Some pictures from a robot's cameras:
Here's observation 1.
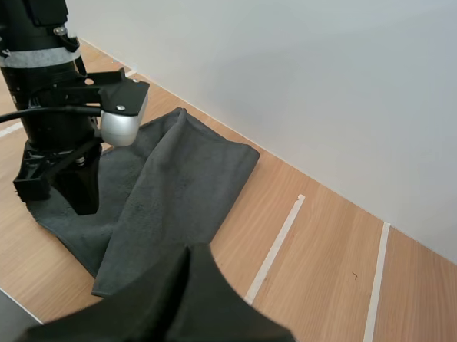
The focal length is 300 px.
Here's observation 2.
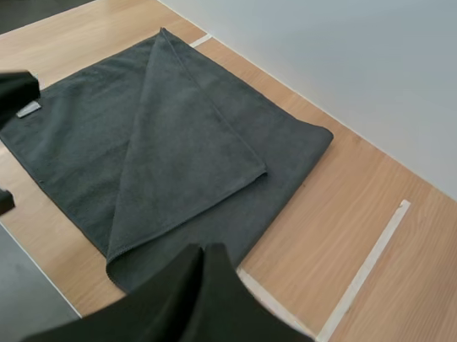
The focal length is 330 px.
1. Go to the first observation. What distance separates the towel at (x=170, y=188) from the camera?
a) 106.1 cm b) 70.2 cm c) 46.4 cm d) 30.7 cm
c
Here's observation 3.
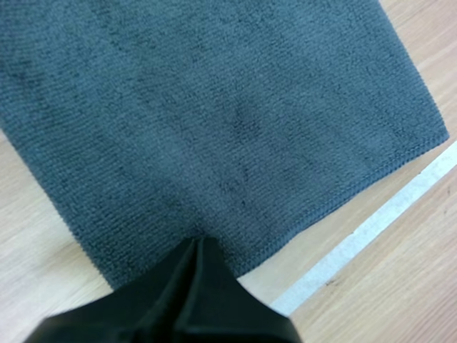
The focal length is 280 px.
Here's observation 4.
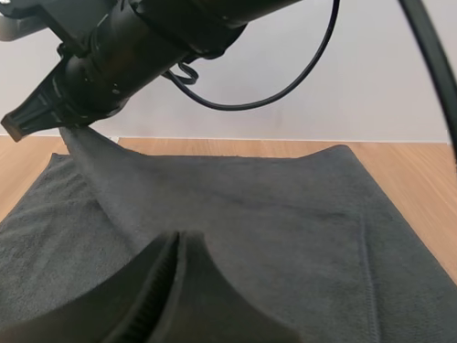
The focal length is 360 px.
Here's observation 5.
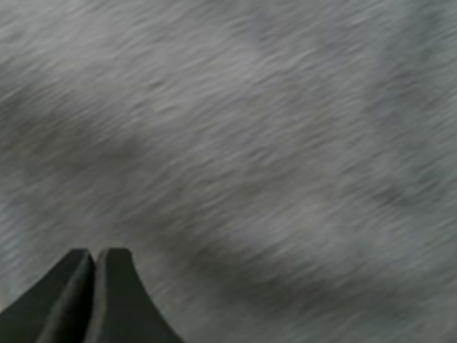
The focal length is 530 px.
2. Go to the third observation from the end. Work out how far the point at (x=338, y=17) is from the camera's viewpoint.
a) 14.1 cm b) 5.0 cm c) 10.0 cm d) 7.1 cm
a
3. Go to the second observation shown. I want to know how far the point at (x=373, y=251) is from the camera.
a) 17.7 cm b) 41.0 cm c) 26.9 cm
b
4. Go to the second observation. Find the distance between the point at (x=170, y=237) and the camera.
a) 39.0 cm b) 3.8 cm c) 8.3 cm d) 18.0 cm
a
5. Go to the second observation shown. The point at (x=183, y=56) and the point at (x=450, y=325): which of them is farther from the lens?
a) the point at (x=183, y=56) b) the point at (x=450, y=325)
a
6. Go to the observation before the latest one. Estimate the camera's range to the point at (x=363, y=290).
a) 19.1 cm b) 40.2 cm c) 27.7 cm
c
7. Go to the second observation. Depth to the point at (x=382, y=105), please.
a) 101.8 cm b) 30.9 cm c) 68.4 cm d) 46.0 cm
d
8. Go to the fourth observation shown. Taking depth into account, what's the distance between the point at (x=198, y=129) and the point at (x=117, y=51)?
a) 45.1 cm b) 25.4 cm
b
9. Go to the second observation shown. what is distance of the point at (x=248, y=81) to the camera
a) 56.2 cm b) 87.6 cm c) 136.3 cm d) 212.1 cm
a
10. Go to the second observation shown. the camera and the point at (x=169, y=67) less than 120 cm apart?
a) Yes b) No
a
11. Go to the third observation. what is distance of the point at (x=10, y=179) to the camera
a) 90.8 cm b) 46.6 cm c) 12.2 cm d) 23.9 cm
c
